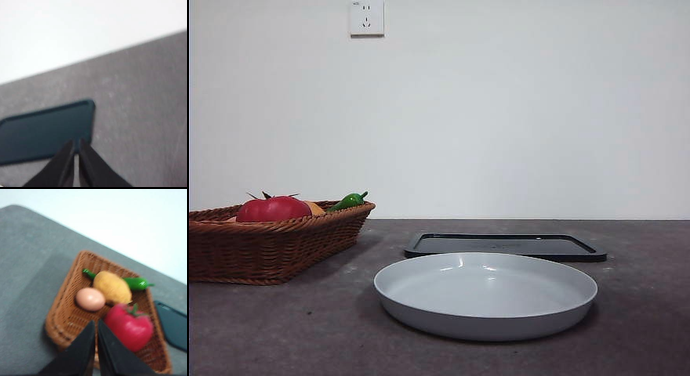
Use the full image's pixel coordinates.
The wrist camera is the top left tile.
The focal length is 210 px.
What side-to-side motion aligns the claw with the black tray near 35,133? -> Left: 0.087 m.
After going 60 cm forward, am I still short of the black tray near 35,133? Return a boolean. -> False
